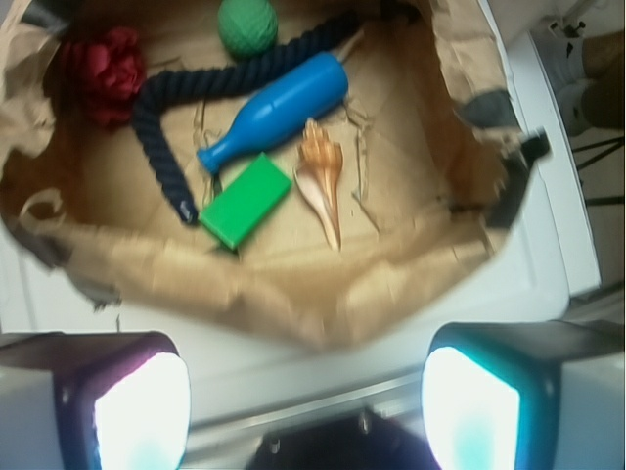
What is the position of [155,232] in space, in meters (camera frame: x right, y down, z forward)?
(-0.097, -0.005, 0.219)

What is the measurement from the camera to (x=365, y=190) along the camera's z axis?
227 millimetres

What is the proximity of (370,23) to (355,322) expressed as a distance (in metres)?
0.218

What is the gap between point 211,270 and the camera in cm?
10.8

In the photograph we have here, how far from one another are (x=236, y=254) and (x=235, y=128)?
0.081 metres

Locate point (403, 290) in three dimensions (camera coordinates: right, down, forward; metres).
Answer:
(0.039, 0.019, 0.118)

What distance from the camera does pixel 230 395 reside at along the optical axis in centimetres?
21.5

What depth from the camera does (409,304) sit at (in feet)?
0.393

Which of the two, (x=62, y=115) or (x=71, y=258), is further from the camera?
(x=62, y=115)

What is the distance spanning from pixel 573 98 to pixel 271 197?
69.3cm

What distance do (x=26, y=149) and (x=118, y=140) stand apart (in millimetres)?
110

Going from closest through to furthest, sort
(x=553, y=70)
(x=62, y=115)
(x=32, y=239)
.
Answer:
(x=32, y=239) → (x=62, y=115) → (x=553, y=70)

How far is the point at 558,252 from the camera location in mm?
235

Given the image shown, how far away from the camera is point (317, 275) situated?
0.219m

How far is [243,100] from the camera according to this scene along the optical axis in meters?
0.226

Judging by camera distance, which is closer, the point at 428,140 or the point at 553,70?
the point at 428,140

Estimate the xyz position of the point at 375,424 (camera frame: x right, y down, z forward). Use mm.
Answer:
(50, 119, 203)

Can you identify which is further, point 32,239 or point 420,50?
point 420,50

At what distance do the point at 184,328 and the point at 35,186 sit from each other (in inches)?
5.10

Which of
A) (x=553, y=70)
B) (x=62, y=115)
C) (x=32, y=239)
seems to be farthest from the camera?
(x=553, y=70)

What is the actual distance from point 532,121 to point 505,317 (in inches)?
6.04

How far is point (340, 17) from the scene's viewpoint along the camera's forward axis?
220mm

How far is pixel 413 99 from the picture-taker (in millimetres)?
227
